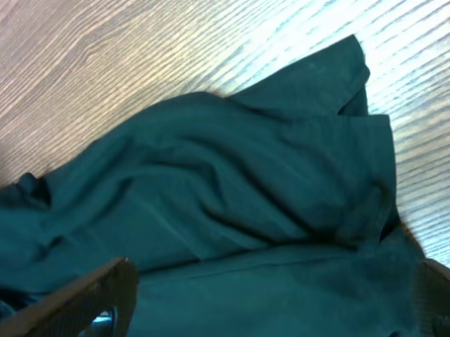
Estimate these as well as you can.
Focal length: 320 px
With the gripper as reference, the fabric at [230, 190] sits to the left.
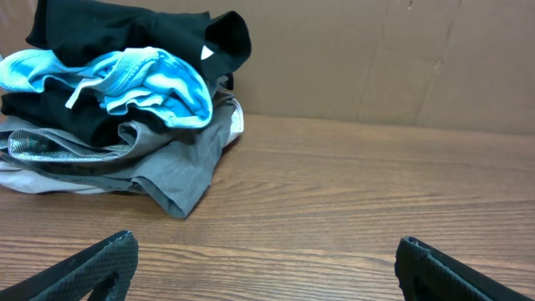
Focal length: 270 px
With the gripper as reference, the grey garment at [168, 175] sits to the left.
